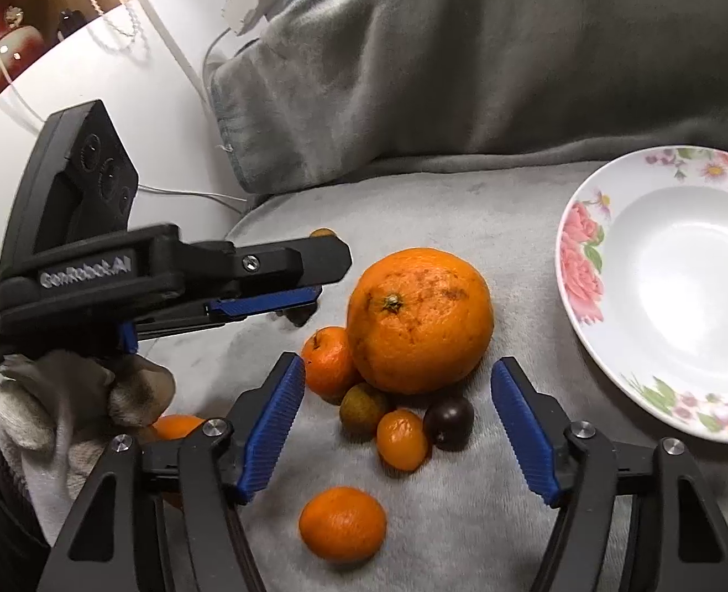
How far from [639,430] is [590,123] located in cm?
21.9

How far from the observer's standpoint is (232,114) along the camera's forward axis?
0.352 metres

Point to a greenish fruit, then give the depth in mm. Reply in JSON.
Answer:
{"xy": [364, 408], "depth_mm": 159}

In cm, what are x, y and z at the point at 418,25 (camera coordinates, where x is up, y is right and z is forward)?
(19.6, 3.5, 18.8)

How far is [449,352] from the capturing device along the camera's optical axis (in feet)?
0.440

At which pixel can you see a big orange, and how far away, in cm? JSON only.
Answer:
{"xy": [419, 320], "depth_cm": 13.7}

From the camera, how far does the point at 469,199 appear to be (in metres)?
0.243

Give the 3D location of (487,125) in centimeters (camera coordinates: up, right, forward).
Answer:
(14.2, 10.2, 24.6)

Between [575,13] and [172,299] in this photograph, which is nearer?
[172,299]

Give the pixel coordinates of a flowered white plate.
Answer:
[691, 416]

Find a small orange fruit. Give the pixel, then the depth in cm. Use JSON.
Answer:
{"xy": [402, 440], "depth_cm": 14.0}

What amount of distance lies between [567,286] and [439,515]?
0.113 meters

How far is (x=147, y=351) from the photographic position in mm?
357

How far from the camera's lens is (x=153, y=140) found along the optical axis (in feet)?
1.120

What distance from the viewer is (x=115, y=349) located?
0.373 feet

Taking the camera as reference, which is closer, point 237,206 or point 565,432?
point 565,432

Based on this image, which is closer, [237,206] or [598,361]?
[598,361]

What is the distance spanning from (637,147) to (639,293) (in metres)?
0.145

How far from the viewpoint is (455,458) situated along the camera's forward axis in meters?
0.136

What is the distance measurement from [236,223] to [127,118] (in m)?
0.222

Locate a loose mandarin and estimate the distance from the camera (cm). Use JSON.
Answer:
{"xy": [343, 524], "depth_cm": 11.2}

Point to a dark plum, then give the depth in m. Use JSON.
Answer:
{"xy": [449, 422], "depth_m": 0.133}

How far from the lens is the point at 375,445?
0.527 ft
